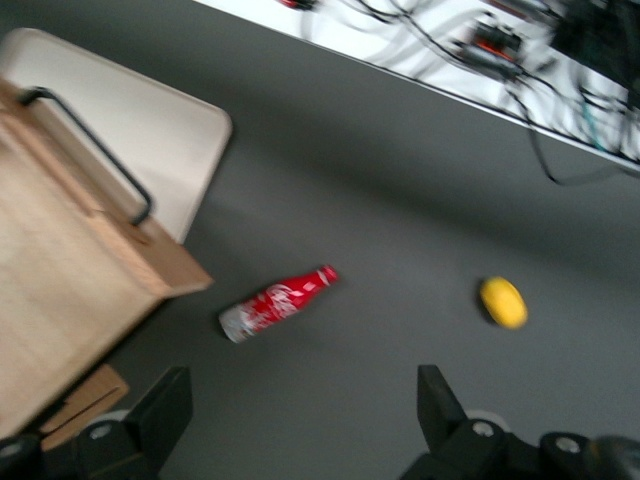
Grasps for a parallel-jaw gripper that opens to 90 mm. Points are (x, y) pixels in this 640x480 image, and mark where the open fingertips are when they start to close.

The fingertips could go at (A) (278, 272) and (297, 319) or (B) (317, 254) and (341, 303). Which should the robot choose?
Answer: A

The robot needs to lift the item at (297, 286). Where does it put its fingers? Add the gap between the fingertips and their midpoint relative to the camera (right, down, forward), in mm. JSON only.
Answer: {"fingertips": [[271, 279], [291, 319]], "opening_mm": 71, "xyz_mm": [-68, 93, 612]}

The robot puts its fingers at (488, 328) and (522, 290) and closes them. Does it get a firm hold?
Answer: Yes

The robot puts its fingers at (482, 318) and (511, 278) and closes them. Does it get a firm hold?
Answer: Yes

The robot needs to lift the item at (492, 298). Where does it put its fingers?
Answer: [[480, 316], [517, 284]]

